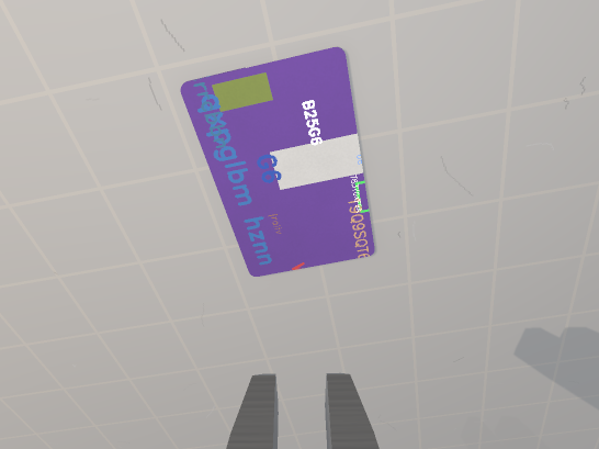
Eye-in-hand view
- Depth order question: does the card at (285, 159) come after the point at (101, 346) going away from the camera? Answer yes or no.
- no
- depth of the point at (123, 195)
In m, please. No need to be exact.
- 0.17m
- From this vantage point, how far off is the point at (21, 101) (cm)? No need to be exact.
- 15cm
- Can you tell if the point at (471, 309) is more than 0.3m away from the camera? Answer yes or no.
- no
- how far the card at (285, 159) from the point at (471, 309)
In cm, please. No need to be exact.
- 12cm
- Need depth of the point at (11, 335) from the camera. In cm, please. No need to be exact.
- 21cm
